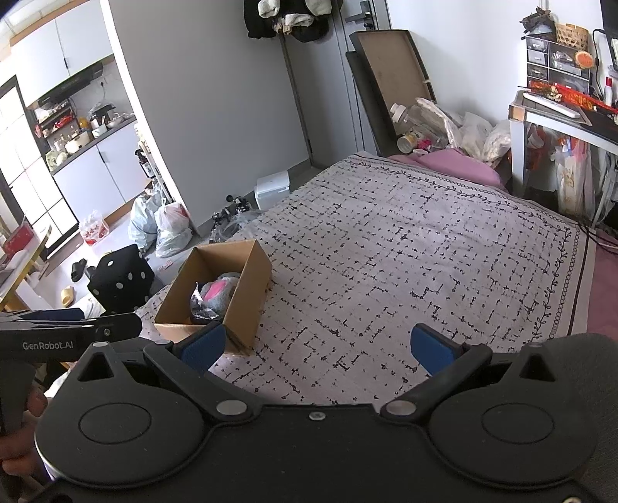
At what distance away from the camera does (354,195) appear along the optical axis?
71.9cm

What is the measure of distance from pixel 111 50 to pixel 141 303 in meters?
2.271

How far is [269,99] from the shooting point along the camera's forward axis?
1.522m

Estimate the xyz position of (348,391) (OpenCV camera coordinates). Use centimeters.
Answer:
(4.3, 18.5, 36.4)

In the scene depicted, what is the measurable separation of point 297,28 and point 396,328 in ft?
4.596

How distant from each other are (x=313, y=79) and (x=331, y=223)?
1.221m

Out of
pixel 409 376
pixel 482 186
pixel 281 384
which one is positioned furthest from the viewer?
pixel 482 186

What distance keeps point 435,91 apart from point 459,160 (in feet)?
1.637

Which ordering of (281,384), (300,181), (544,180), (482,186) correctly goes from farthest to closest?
1. (300,181)
2. (544,180)
3. (482,186)
4. (281,384)

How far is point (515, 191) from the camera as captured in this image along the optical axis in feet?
2.501

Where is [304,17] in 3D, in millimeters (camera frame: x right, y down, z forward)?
(-57, -1079, 981)

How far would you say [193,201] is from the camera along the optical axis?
1481 mm

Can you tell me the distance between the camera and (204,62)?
3.816ft

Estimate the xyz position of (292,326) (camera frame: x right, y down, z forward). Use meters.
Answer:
(-0.042, 0.117, 0.469)

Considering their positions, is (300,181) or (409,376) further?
(300,181)

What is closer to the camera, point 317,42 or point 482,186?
point 482,186

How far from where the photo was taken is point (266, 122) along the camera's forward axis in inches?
62.18

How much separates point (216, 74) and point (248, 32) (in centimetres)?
31.0

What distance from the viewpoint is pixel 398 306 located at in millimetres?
443

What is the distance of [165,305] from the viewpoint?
0.455 metres

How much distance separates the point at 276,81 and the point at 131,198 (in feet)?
5.433

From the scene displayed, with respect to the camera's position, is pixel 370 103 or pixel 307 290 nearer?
pixel 307 290

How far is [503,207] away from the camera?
54.4cm
